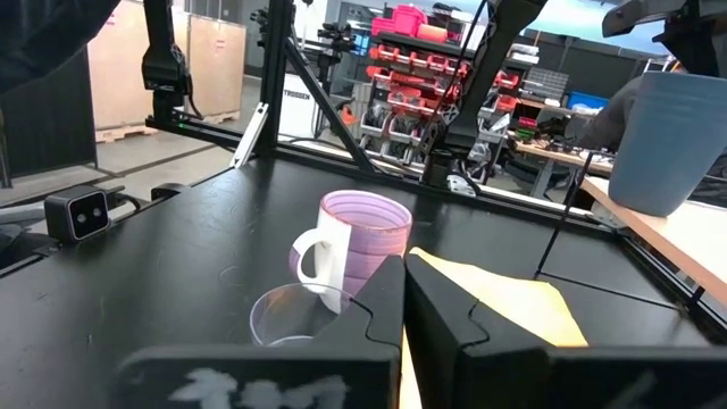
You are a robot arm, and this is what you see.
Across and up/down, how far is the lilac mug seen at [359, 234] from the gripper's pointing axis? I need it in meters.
The gripper should go 0.016 meters left and 0.073 meters down.
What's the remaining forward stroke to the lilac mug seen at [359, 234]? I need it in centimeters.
18.3 centimeters forward.
